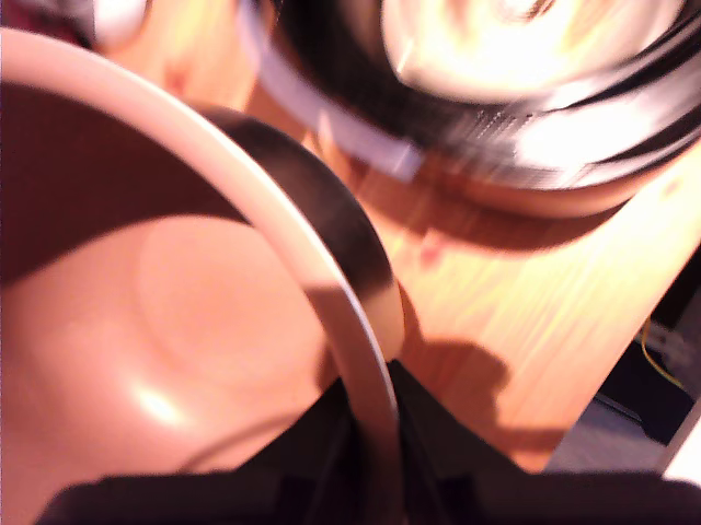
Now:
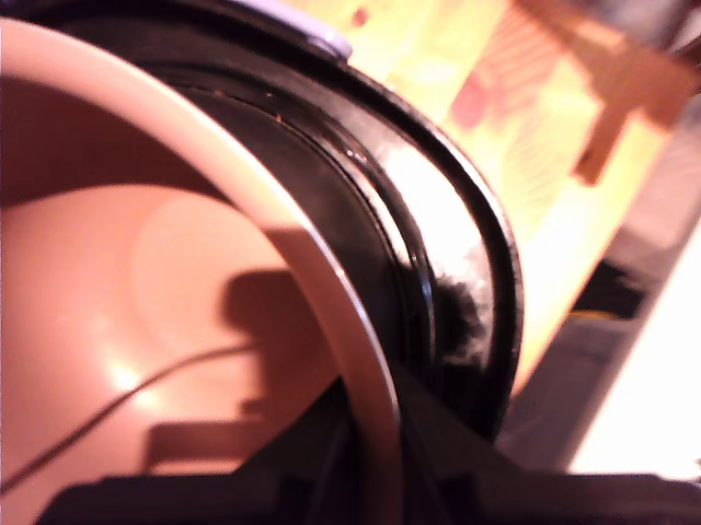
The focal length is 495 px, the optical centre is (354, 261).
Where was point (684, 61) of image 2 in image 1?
out of view
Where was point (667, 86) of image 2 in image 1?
out of view
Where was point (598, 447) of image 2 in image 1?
out of view
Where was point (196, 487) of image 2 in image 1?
on the gripper
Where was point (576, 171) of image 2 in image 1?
out of view
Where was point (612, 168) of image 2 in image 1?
out of view
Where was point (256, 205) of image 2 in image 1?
moved
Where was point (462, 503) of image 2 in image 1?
on the gripper
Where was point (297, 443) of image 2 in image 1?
on the gripper
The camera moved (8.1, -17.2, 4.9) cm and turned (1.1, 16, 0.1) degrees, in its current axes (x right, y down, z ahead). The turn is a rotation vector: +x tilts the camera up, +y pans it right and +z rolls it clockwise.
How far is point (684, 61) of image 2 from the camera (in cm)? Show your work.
Same point in image 1: out of view, so can't triangulate
Depth by eye ~ 29.6 cm
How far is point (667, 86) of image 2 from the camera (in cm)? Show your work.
Same point in image 1: out of view, so can't triangulate
Depth by eye ~ 29.6 cm
